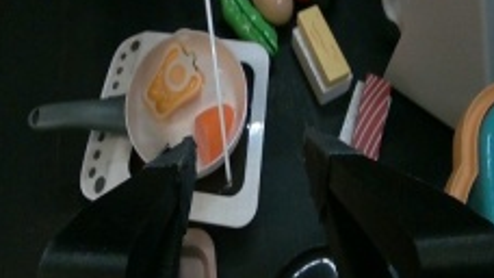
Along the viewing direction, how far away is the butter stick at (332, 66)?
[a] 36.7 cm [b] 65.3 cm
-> a
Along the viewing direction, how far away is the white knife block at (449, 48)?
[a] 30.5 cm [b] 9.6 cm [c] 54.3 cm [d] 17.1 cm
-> a
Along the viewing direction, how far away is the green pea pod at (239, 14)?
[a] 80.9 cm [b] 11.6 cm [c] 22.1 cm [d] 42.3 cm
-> d
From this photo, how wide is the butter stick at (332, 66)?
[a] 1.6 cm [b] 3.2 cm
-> b
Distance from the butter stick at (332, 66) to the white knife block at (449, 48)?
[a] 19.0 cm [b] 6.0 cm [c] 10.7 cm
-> c
